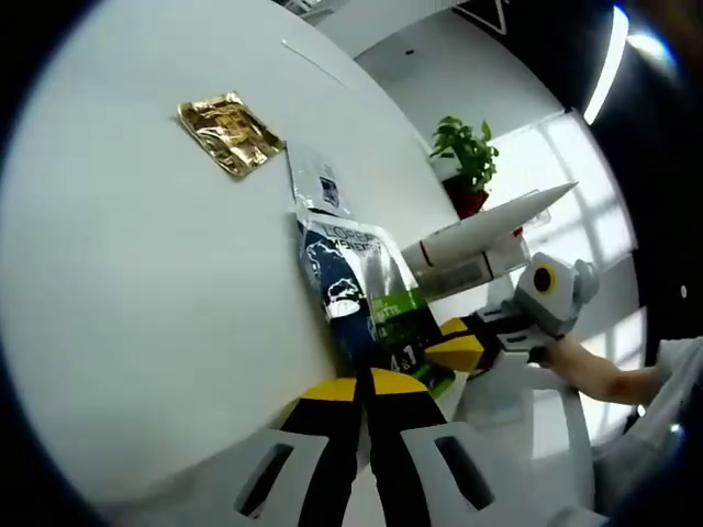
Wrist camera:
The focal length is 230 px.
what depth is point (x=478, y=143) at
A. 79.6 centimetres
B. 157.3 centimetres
A.
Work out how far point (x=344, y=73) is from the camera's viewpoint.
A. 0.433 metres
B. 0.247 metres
A.
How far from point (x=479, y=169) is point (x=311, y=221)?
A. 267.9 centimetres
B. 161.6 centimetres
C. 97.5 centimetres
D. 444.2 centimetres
C.
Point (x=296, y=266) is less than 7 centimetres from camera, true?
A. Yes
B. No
B.
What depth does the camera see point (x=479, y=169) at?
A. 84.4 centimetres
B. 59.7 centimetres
A.
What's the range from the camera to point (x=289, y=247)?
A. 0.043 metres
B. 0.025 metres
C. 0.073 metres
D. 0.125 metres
D.
